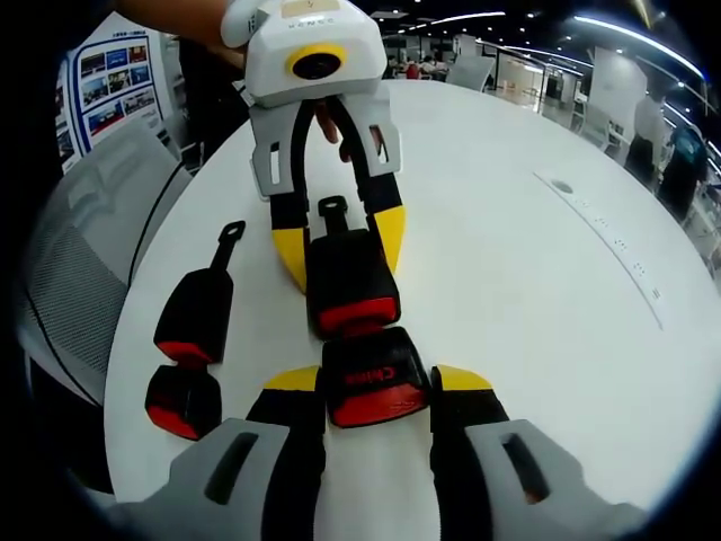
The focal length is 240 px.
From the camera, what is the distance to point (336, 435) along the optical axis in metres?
0.103

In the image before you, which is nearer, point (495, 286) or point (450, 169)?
point (495, 286)

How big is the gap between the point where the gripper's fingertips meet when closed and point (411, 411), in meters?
0.034

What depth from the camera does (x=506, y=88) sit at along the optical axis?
3.773 metres

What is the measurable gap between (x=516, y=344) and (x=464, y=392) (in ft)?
0.256

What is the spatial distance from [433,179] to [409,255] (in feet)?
0.438

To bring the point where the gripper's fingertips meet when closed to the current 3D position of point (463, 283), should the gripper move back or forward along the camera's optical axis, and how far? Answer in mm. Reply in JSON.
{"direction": "forward", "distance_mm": 40}

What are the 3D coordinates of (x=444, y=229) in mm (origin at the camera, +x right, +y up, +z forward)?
(69, 33, 206)

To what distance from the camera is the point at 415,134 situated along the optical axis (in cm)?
39.3

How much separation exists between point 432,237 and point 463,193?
9.2 cm

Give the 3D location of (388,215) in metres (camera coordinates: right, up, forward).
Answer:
(0.013, 0.033, 0.156)

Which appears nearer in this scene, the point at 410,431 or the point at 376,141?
the point at 410,431

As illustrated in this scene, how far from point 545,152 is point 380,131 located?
47.0 cm

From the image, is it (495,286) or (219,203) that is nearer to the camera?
(495,286)

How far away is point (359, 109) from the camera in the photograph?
0.128 meters

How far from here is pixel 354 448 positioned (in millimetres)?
98

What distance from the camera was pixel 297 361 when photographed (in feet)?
0.440

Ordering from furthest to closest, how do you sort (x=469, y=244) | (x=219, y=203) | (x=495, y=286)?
1. (x=219, y=203)
2. (x=469, y=244)
3. (x=495, y=286)

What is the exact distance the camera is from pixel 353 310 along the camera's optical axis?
0.127 metres

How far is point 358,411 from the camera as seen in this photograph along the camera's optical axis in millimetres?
95

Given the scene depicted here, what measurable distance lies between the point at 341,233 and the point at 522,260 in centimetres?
15.3

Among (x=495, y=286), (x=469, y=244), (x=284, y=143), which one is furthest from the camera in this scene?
(x=469, y=244)

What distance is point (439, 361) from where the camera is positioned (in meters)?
0.129

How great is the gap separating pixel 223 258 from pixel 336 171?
18.2cm

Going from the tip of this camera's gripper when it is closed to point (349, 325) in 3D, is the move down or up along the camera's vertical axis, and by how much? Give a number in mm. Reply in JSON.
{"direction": "up", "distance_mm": 28}

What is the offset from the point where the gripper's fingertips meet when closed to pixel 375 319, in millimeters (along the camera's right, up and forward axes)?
(0, 31, 7)

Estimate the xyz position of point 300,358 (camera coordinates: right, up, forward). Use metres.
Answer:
(-0.042, -0.058, 0.135)
